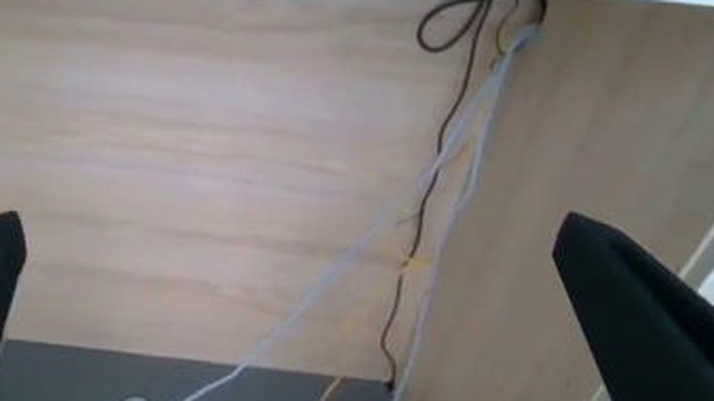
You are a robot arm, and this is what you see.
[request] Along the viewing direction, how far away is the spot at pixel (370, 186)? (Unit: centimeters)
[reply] Somewhere near 106.8 centimeters.
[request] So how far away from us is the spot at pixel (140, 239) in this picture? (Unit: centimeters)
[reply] Close to 110.8 centimeters.
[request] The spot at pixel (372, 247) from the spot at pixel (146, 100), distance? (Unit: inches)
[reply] Straight line: 16.8 inches.
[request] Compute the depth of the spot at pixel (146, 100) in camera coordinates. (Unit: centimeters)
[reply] Around 96.2 centimeters.
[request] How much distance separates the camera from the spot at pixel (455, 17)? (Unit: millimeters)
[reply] About 930 millimeters.
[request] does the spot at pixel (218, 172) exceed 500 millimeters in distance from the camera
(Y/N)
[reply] Y
